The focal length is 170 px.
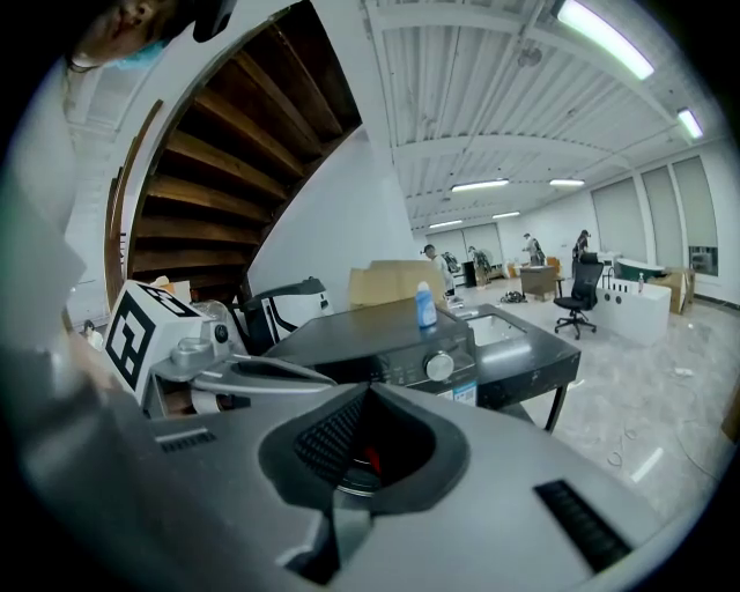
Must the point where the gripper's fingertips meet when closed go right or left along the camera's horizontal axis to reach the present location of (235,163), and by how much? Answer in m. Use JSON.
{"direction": "left", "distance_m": 0.958}

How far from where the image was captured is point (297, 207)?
1516mm

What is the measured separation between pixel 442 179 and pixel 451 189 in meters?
0.350

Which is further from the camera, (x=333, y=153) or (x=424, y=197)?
(x=424, y=197)

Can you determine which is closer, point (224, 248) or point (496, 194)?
point (224, 248)

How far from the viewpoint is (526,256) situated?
180.56 inches

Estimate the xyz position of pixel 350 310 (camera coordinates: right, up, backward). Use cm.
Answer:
(-11.7, -7.2, -93.2)

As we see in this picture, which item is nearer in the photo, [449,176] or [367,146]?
[367,146]

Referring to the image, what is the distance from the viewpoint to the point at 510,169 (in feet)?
7.955

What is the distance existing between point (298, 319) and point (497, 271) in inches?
249.79

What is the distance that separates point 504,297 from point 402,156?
3.803 metres

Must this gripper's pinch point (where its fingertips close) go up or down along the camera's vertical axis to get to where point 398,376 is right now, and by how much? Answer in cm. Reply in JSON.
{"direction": "down", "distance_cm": 12.1}

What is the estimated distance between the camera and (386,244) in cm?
150.6

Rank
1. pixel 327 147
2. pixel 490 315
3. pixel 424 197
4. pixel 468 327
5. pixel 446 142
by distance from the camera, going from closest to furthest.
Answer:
pixel 468 327 < pixel 490 315 < pixel 327 147 < pixel 446 142 < pixel 424 197

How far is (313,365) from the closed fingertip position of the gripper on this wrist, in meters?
0.303

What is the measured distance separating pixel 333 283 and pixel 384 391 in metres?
1.554

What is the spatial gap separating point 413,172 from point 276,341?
10.329 ft

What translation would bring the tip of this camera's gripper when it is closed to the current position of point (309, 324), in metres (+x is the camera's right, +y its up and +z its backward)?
(-0.290, -0.075, -0.678)

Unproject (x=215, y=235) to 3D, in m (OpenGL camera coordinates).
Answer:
(-1.303, 0.515, -1.113)

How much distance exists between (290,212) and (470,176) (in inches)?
132.90

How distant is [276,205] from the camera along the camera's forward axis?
59.30 inches

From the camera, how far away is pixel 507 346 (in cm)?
69.4

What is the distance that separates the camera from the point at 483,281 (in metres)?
5.214

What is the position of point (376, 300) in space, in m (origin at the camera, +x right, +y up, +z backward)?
(0.021, -0.016, -0.971)

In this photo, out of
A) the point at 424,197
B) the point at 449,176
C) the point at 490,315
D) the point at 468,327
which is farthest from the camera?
the point at 424,197

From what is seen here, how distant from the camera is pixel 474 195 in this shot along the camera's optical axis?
3.723 meters

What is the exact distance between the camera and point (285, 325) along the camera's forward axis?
1.196 meters
